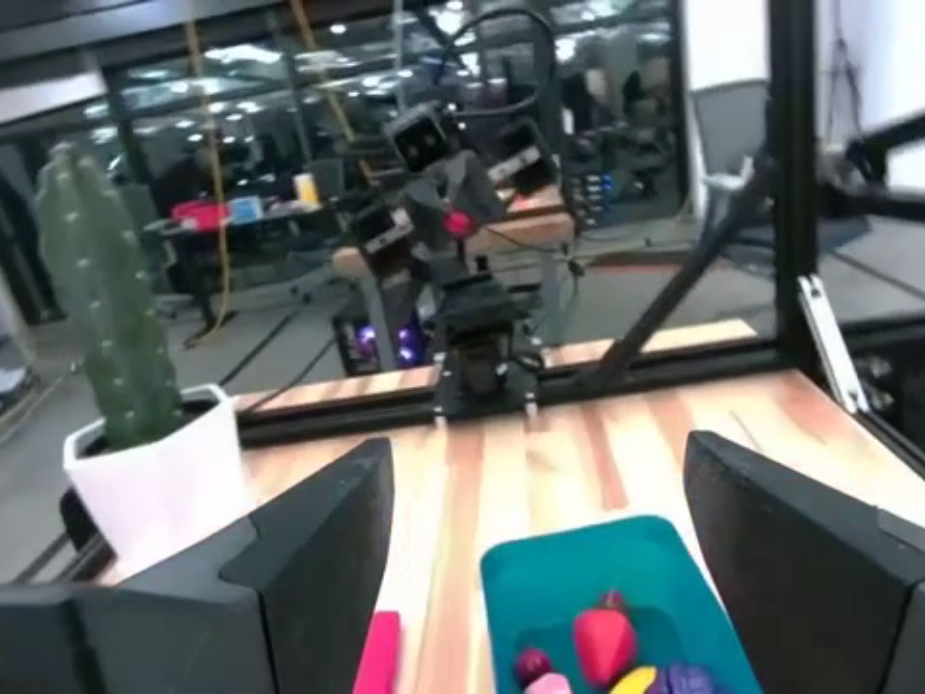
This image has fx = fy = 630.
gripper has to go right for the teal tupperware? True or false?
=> true
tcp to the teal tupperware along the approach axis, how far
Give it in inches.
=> 9.7 in
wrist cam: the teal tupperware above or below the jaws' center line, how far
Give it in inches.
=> 8.8 in down
